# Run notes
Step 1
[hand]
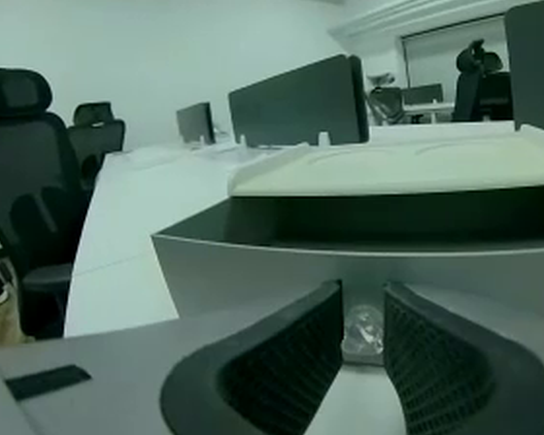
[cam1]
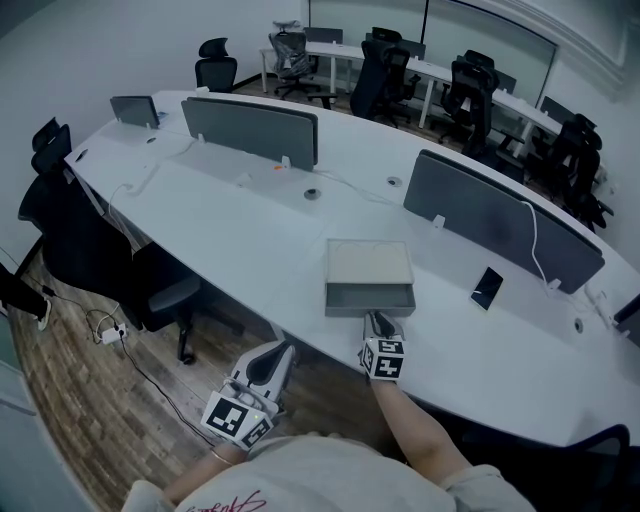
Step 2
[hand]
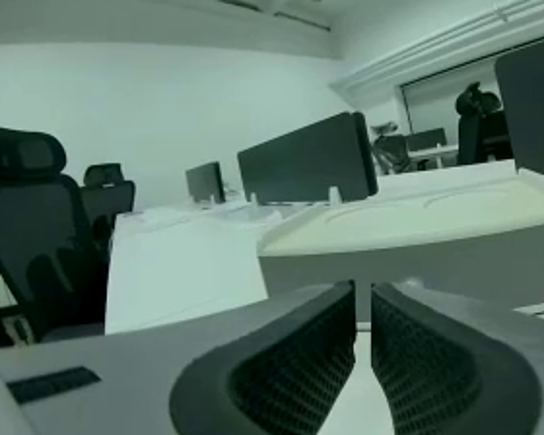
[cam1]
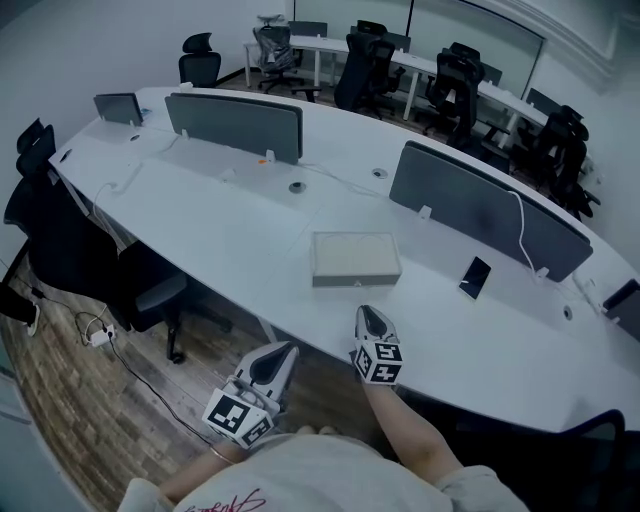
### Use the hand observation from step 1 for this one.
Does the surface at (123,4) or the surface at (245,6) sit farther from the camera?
the surface at (245,6)

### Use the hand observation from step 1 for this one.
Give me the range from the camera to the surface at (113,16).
around 2.6 m

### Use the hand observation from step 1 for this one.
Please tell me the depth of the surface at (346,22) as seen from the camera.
around 3.4 m

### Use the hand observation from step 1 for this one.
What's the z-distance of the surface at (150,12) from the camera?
around 2.7 m

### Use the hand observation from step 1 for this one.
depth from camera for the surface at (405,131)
around 1.0 m

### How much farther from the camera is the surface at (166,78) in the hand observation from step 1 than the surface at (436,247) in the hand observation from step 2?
2.8 m

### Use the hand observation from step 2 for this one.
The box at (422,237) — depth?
around 0.2 m

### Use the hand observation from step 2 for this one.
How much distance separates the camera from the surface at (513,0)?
around 1.6 m

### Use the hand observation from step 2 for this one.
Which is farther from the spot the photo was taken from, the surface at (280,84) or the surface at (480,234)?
the surface at (280,84)

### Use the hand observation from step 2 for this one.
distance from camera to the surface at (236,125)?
around 3.6 m

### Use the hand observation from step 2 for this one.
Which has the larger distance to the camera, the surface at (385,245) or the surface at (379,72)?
the surface at (379,72)

